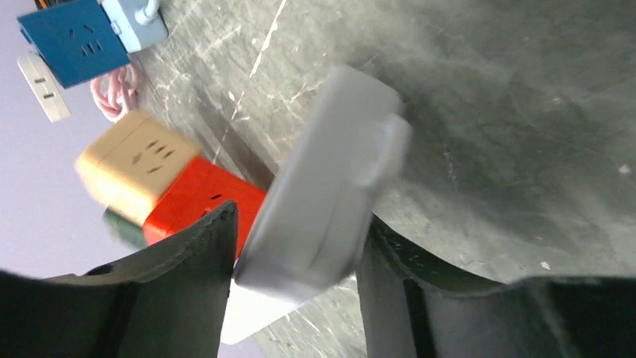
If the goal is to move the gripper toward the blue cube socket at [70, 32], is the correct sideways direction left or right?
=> left
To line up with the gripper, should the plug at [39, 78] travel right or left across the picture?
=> right
